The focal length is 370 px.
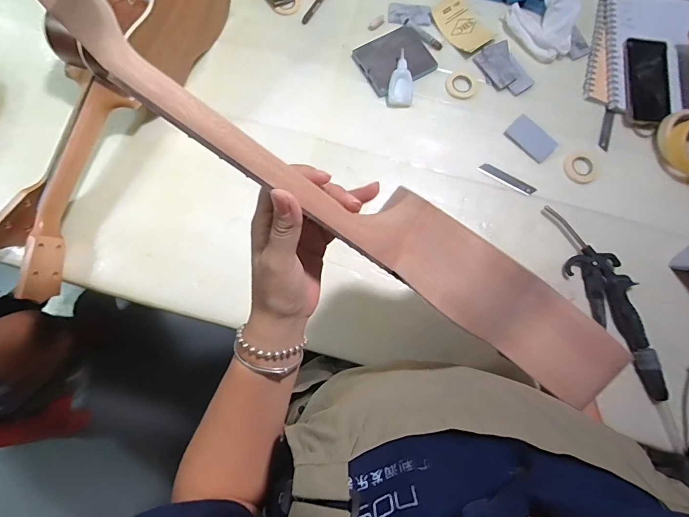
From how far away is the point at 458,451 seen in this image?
21.8 centimetres

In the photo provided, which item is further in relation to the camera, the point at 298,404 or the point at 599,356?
the point at 298,404

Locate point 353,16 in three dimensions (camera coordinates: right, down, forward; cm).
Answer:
(1.6, -43.5, 64.7)

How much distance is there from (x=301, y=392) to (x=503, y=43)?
64.5cm

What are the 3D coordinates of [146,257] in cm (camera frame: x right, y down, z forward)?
(-29.9, -0.2, 56.2)

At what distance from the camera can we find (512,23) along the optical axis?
63.5 cm

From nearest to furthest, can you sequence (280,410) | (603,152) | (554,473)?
(554,473) → (280,410) → (603,152)

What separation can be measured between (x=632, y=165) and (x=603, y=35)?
9.17 inches

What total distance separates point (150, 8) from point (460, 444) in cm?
59.8

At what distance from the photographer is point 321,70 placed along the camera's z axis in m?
0.648

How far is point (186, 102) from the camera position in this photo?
19.4 centimetres

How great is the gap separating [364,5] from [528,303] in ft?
2.033

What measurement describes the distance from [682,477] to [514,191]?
464 millimetres

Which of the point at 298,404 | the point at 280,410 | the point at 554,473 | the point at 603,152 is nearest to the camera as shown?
the point at 554,473

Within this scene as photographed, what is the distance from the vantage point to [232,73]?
638 mm

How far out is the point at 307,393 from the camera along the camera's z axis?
0.496 m

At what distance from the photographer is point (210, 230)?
0.546m

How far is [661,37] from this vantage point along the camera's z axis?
557 millimetres

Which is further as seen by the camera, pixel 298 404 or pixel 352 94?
pixel 352 94

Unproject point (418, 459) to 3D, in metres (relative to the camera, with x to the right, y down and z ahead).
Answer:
(0.042, 0.113, 0.213)

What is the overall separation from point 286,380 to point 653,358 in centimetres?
52.8

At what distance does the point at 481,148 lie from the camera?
617 mm

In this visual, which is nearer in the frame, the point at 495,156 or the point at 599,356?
the point at 599,356
